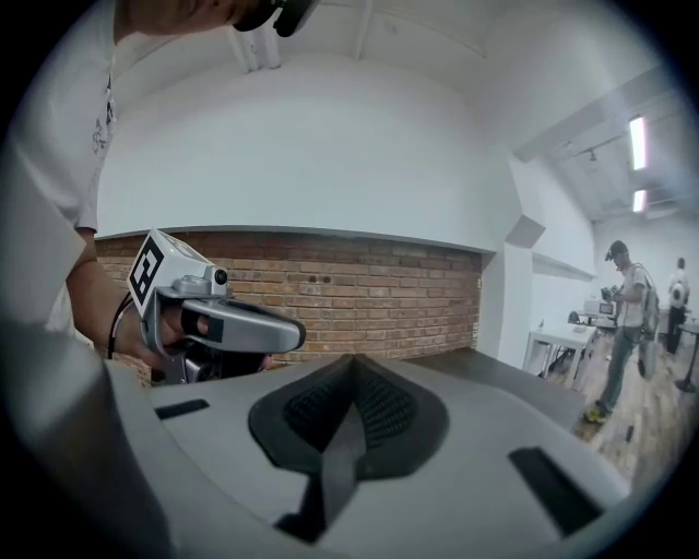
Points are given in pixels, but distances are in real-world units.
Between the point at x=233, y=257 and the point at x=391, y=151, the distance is 1.030 m.
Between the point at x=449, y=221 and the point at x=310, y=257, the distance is 0.777 m.
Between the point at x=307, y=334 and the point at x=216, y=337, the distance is 0.760 m.
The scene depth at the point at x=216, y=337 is 0.107 m.
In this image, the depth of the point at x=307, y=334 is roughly 0.812 m.
